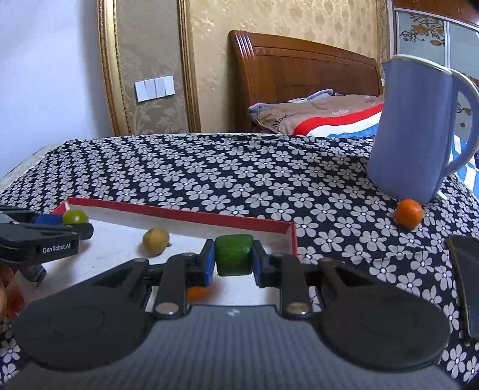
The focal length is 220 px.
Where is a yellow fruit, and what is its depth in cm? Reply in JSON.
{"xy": [156, 241], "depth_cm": 21.8}
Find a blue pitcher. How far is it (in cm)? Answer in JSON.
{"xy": [416, 126], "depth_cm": 24.3}
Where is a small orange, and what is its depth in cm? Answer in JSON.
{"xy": [408, 212], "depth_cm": 23.2}
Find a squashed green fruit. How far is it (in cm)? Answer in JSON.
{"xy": [234, 255], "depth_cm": 12.6}
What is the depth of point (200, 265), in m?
0.093
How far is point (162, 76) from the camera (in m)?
0.868
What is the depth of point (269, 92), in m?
1.111
